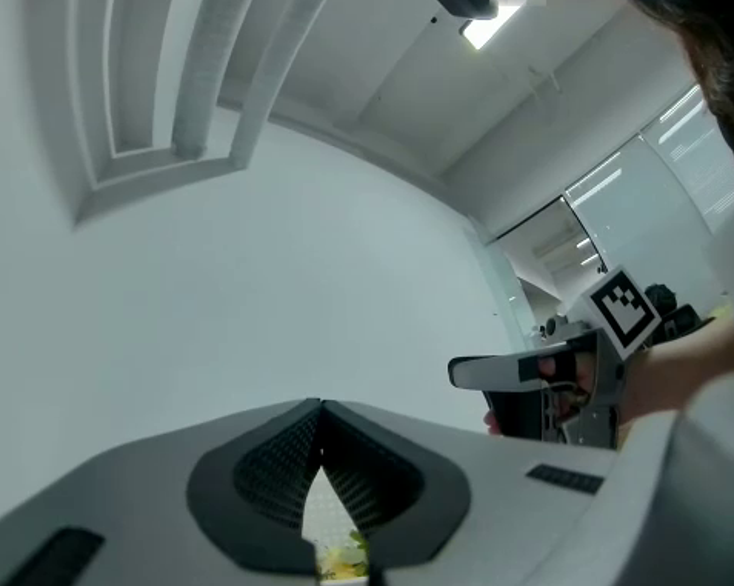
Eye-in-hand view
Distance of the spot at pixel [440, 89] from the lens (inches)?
73.1 in
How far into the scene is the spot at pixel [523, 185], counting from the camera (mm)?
2171 mm
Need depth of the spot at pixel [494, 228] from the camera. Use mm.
2532 mm
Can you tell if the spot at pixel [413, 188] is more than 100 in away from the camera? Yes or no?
no
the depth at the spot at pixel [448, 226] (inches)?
73.7 in
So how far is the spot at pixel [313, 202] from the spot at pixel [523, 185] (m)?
2.368 m
